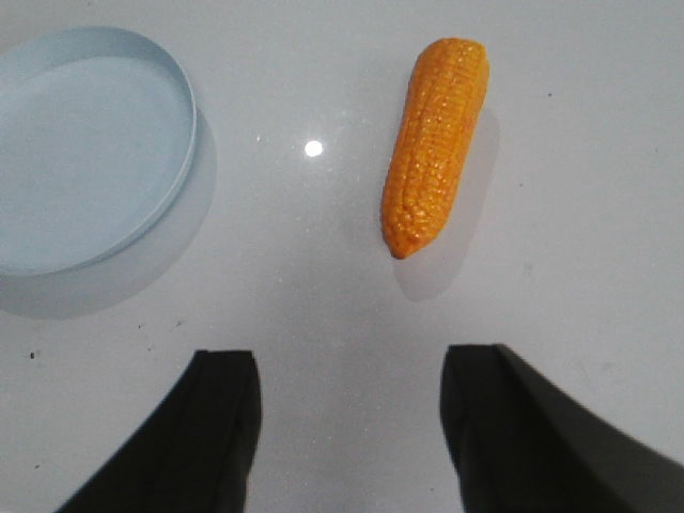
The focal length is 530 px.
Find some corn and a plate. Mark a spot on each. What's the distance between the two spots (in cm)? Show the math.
Corn: pixel (447, 86), depth ≈ 28.9 cm
Plate: pixel (98, 112), depth ≈ 37.0 cm
Difference across the image ≈ 22.6 cm
Depth difference = 37.0 − 28.9 = 8.1 cm
Distance = √(difference across the image² + depth difference²) = √(22.6² + 8.1²) = 24.0 cm
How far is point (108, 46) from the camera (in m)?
0.386
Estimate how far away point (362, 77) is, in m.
0.353
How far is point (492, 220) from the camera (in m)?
0.304
